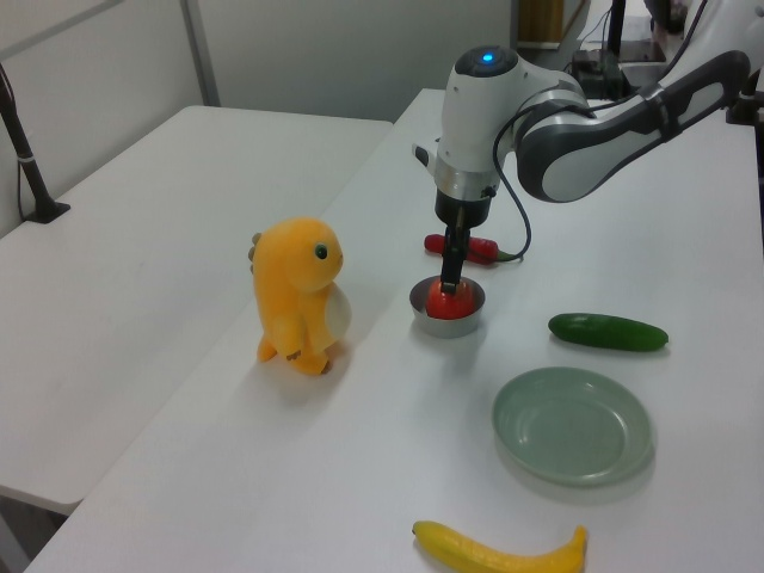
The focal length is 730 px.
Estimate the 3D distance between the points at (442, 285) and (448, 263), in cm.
7.2
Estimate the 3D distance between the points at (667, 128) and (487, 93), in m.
0.199
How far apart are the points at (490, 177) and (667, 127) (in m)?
0.217
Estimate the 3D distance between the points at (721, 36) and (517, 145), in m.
0.237
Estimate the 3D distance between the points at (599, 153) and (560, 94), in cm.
9.7
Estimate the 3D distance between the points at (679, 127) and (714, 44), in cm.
8.8
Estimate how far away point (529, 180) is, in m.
0.826
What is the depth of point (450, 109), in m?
0.858
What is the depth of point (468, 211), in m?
0.956
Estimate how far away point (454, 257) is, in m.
0.975
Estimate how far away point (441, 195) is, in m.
0.962
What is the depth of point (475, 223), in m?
0.976
